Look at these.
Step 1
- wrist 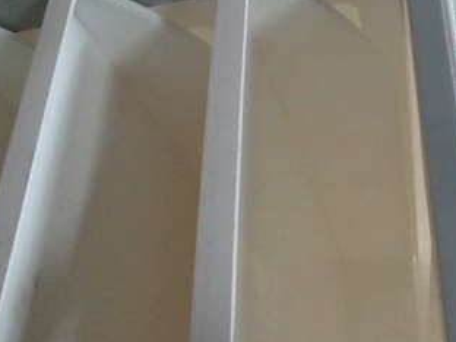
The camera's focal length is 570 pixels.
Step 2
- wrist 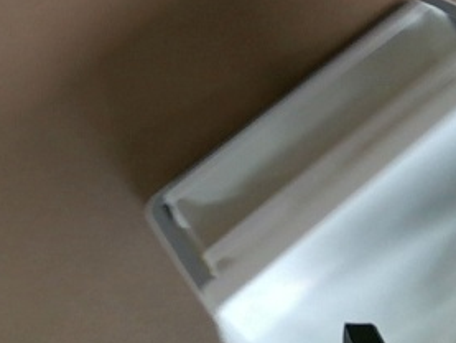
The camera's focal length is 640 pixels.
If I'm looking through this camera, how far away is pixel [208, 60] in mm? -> 436 millimetres
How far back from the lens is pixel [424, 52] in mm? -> 483 millimetres
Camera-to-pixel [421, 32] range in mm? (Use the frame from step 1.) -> 168 millimetres
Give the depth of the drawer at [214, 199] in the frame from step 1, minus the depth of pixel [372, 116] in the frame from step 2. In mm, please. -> -302 millimetres
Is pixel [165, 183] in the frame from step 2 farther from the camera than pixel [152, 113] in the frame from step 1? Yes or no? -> yes
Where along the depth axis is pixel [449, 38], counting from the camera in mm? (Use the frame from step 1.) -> 164 millimetres
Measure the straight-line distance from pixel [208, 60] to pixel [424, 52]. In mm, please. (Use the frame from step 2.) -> 169 millimetres
